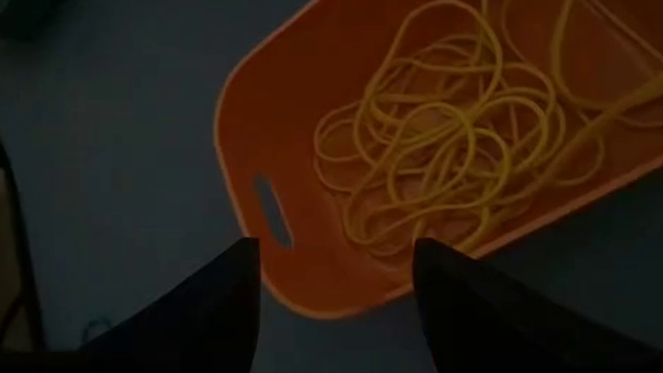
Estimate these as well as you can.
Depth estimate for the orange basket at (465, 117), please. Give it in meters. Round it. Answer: 0.17 m.
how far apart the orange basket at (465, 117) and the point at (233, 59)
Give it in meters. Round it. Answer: 0.15 m.
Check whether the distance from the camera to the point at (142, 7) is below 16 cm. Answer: No.
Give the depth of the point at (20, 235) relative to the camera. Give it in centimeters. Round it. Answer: 33 cm.
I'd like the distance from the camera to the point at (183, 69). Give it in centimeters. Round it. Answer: 29 cm.
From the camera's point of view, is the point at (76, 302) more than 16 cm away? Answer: Yes.
